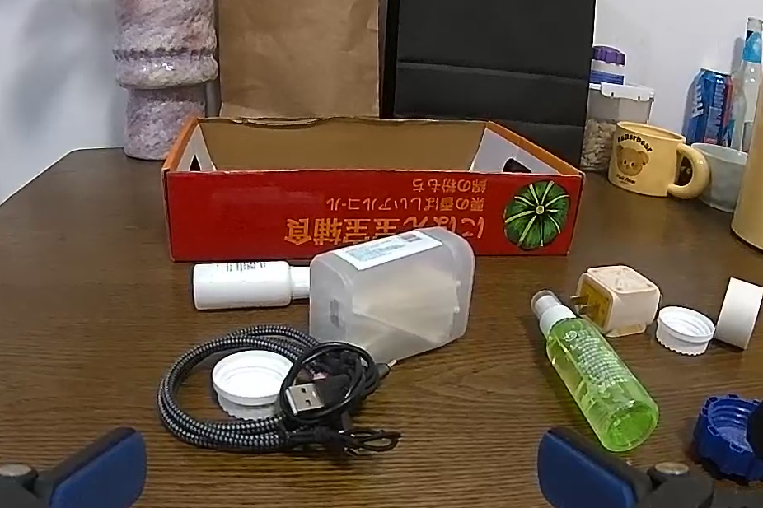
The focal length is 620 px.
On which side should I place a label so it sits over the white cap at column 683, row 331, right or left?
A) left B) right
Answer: B) right
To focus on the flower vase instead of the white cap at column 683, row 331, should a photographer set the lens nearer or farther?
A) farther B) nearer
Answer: A) farther
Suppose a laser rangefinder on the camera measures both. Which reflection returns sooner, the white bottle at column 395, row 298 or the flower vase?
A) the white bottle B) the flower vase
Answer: A) the white bottle
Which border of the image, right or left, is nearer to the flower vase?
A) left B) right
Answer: A) left
